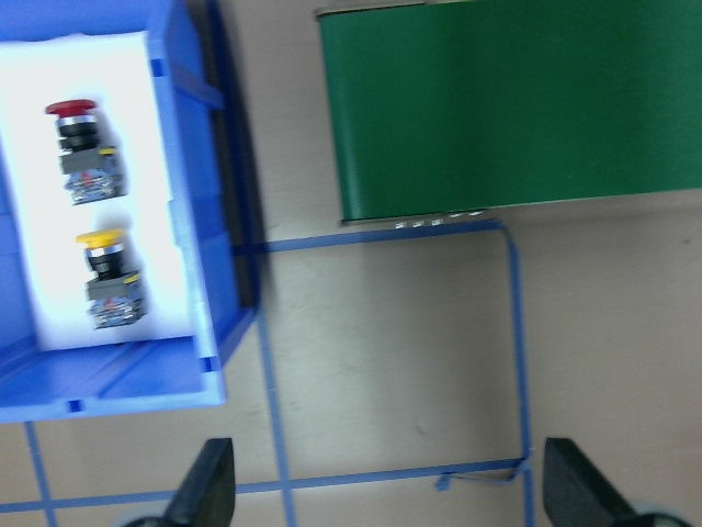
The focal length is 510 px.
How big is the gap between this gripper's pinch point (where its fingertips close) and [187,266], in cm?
21.5

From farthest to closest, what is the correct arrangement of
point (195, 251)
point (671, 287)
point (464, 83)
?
1. point (671, 287)
2. point (464, 83)
3. point (195, 251)

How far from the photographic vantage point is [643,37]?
1.222ft

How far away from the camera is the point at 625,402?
0.49 metres

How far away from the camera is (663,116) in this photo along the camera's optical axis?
381 mm

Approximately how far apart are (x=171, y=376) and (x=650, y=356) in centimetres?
43.2

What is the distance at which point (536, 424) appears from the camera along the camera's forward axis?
49.6 centimetres

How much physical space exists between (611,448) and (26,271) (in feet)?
1.86

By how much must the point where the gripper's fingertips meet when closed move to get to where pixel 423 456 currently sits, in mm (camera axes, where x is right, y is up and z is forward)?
(57, -130, 341)

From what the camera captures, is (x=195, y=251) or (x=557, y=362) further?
(x=557, y=362)

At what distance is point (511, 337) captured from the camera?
48.1 centimetres

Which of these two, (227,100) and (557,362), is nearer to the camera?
(227,100)

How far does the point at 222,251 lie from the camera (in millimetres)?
429

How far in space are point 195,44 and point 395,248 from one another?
0.790 feet

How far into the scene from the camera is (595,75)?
0.38 metres

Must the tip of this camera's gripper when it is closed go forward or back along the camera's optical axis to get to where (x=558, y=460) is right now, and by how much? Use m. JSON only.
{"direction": "back", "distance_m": 0.025}

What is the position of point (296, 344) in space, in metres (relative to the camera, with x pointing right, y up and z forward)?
(-0.054, -0.074, 0.481)

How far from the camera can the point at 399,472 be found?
50.4cm

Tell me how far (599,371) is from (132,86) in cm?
48.8

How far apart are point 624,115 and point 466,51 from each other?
129mm

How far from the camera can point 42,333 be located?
0.44m

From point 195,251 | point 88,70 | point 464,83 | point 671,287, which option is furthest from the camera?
point 671,287

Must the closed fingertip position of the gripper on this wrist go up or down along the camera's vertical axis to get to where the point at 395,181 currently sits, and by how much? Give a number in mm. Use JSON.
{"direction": "up", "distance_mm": 121}

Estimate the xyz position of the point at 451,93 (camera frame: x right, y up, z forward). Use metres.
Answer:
(0.072, 0.127, 0.377)

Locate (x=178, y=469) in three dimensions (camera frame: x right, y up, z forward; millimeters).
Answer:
(-173, -201, 502)

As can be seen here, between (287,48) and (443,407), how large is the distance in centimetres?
35.8

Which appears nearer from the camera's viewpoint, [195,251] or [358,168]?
[195,251]
